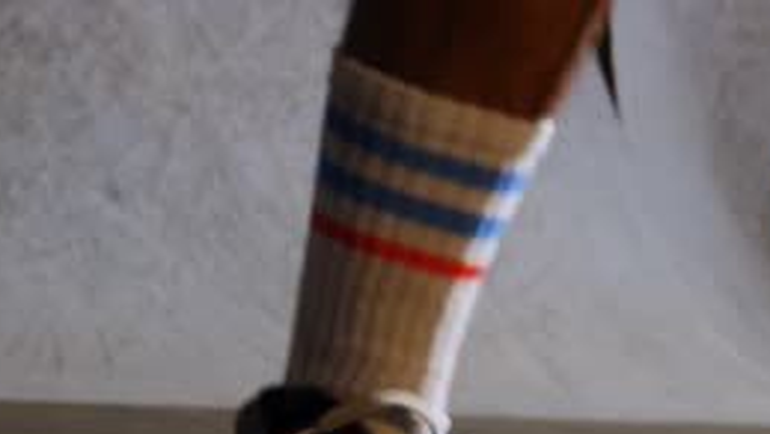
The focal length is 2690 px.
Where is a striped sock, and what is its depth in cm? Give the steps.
Position in the image: (402, 233)
Endpoints: (358, 393), (438, 96)
Size in pixels = sqrt((438 - 358)**2 + (393 - 96)**2) = 308 px
Real size ~ 16.9 cm
Distance = focal length * real size / size in pixels = 2690 * 16.9 / 308 = 147.6 cm
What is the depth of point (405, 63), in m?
1.433
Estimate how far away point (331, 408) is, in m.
1.477
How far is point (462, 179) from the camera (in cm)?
145.7
